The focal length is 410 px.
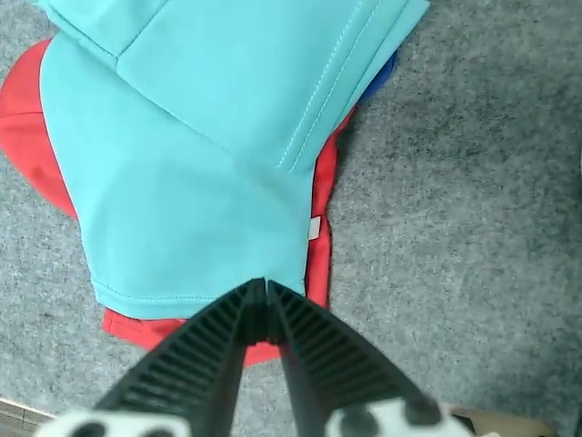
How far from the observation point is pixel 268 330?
0.402ft

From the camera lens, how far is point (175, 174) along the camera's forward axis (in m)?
0.198

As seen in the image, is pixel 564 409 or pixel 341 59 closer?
pixel 341 59

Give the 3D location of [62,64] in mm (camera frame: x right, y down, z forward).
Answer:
(-111, -76, 202)

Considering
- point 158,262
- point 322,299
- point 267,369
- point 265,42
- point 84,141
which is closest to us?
point 265,42

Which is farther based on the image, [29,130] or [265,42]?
[29,130]

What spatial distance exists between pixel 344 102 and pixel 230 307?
0.368 feet

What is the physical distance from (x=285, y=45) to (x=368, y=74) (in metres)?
0.039

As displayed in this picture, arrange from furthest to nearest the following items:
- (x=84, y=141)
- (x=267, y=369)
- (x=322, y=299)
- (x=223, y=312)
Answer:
1. (x=267, y=369)
2. (x=322, y=299)
3. (x=84, y=141)
4. (x=223, y=312)

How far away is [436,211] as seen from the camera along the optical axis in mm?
241

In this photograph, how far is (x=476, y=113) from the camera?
230 millimetres

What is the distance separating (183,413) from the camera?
7.8cm

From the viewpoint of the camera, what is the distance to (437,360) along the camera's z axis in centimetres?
25.1

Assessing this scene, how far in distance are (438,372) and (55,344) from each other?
0.869 ft

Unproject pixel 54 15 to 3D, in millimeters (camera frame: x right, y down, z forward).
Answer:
(-104, -89, 181)

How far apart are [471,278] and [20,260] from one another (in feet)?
0.996

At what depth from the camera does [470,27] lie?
8.83 inches

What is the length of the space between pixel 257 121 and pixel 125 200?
8.2 centimetres

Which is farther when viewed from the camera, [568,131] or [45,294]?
[45,294]

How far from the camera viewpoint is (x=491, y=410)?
0.249 meters

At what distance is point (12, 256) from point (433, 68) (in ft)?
1.006

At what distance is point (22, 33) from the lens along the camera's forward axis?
0.269 meters

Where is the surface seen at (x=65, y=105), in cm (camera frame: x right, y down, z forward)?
(-11.1, -5.6, 20.4)
